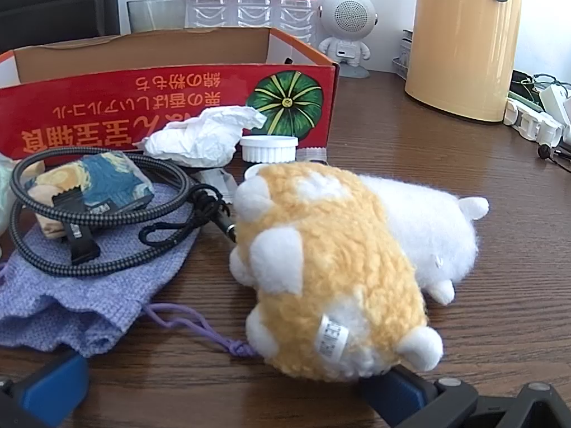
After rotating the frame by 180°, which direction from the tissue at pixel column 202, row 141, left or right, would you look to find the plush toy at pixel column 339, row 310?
Left
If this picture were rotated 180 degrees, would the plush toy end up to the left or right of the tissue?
Left
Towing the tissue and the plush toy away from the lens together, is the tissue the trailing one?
No
